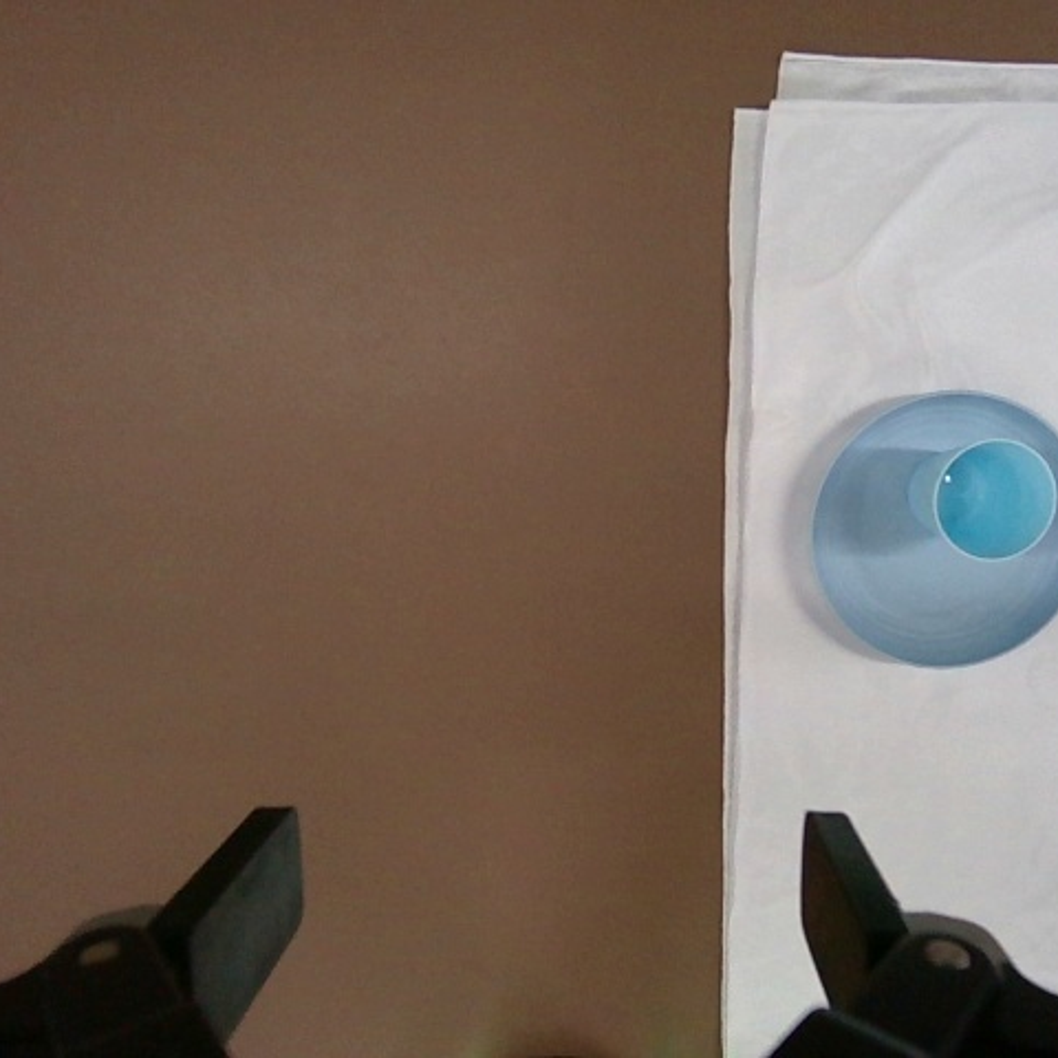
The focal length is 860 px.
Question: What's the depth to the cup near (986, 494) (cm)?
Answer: The distance from the camera to the cup near (986, 494) is 59.9 centimeters.

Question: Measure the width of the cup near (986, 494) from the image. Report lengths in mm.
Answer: For the cup near (986, 494), the width is 89 millimeters.

